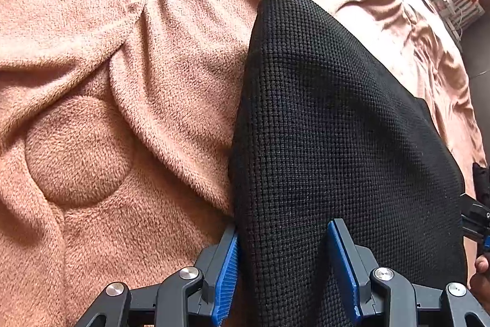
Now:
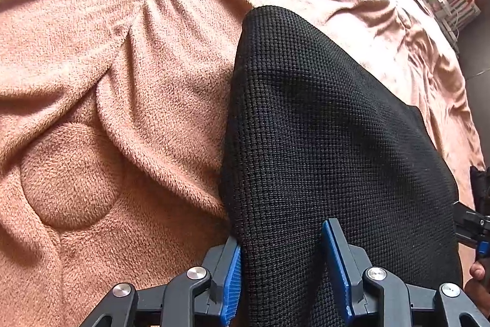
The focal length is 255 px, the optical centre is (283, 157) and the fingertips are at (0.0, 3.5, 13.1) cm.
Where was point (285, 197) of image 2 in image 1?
[296, 181]
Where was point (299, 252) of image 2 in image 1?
[308, 235]
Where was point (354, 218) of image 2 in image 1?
[368, 200]
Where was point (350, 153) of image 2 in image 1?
[362, 139]
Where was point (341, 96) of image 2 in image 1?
[354, 82]
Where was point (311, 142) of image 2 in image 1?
[325, 126]
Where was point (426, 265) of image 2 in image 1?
[435, 255]
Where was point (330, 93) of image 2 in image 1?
[344, 79]
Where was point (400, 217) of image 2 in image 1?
[410, 204]
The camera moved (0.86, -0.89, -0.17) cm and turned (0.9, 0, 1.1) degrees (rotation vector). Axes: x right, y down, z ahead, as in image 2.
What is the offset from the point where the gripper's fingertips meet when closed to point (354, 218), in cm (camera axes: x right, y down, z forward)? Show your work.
Match in image 1: (368, 200)
Lens distortion: too large to triangulate
Estimated depth ≈ 13.4 cm
Right of the camera ≈ 3.9 cm
Down from the camera ≈ 3.3 cm
From the fingertips = (right, down, depth) - fingertips = (3.9, 3.3, 13.4) - (0.0, 3.5, 13.1) = (3.9, -0.2, 0.3) cm
If I closed now, would that point be between the fingertips? maybe
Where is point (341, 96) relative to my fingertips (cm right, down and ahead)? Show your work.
Match in image 1: (354, 82)
Lens distortion: too large to triangulate
Estimated depth ≈ 14.6 cm
Right of the camera ≈ 3.5 cm
Down from the camera ≈ -3.7 cm
From the fingertips = (right, down, depth) - fingertips = (3.5, -3.7, 14.6) - (0.0, 3.5, 13.1) = (3.5, -7.2, 1.5) cm
If I closed now, would that point be between the fingertips? no
